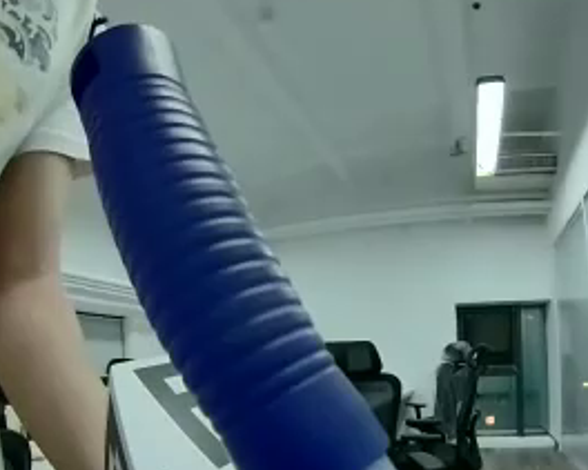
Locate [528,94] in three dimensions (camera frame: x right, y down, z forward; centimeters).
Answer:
(202.4, -150.5, 277.9)

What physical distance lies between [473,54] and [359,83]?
0.989m

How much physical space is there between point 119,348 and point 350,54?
4340 mm

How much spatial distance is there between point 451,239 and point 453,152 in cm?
137.2

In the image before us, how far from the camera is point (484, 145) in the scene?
2512mm

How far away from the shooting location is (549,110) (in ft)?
9.365

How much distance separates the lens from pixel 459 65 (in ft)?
8.897

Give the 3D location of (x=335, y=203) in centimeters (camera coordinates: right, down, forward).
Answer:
(50.9, -40.4, 452.5)

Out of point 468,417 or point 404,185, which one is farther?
point 404,185

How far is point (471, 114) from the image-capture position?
314.3 centimetres

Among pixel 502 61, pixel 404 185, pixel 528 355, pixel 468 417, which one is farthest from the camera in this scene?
pixel 404 185

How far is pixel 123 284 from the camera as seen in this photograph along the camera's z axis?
4.400 metres

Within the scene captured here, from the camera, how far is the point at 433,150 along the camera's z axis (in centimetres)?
367.6

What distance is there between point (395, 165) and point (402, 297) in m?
1.567

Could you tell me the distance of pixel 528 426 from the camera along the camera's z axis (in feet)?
9.302

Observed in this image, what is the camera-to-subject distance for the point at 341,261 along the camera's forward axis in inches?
171.11

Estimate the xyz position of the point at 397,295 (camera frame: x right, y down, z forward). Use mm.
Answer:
(1203, 681, 3895)

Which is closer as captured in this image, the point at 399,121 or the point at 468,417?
the point at 468,417

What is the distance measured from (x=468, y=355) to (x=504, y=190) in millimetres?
2111

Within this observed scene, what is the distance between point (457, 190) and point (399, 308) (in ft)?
5.180

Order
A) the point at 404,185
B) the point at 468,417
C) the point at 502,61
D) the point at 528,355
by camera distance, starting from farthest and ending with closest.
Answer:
the point at 404,185
the point at 528,355
the point at 502,61
the point at 468,417

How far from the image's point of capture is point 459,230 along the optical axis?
3791 mm
